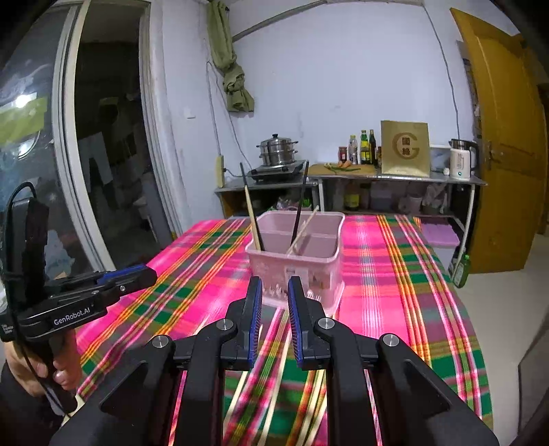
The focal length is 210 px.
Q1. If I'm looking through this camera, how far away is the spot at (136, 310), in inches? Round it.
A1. 15 in

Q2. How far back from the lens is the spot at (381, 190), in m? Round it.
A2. 1.36 m

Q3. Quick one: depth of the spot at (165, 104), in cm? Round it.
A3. 101 cm

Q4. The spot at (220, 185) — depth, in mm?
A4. 1481 mm

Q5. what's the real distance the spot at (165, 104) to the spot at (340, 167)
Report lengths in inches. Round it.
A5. 45 in

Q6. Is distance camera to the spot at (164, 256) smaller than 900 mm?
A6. Yes

